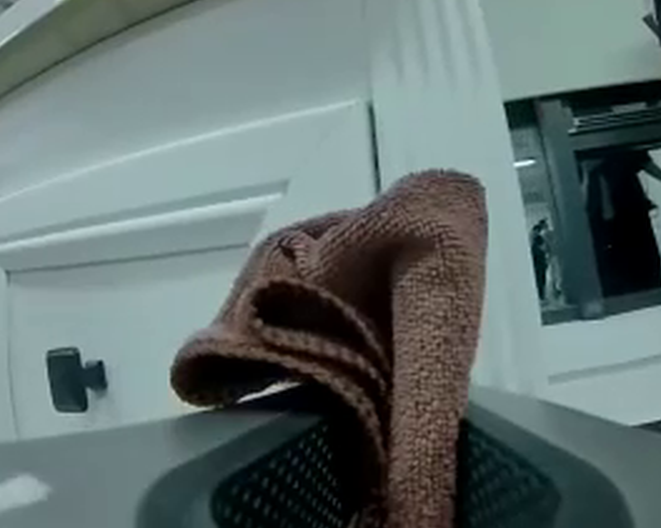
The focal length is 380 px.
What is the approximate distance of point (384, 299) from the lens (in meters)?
0.089

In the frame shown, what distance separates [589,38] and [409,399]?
169.8 cm

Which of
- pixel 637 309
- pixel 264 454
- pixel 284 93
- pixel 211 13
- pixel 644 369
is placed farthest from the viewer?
pixel 637 309

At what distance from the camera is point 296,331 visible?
0.085m

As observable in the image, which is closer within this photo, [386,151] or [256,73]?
[386,151]

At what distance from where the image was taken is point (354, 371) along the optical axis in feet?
0.280

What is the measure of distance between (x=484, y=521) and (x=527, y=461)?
0.081ft

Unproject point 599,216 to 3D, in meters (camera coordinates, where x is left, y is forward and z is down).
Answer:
(-1.000, 1.179, -0.149)

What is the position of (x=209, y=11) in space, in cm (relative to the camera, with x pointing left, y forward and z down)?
(7.2, 17.9, -13.4)

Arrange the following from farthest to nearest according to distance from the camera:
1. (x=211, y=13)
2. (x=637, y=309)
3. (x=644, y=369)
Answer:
(x=637, y=309), (x=644, y=369), (x=211, y=13)

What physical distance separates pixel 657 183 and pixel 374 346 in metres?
1.635

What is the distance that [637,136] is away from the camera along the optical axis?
109.4 cm

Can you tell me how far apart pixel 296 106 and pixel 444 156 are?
6.7 centimetres

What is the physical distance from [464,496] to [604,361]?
1.142m

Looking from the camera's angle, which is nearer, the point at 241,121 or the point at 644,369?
the point at 241,121

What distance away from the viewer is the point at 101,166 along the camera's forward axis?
18.2 cm

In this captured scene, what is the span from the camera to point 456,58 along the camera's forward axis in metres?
0.127

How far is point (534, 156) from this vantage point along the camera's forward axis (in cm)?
126.6

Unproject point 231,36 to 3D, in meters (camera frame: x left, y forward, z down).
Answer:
(0.054, 0.170, -0.112)

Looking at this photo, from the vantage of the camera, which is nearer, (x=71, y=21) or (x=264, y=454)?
(x=264, y=454)

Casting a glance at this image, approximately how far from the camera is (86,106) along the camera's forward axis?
0.208 metres

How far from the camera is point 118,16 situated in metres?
0.194
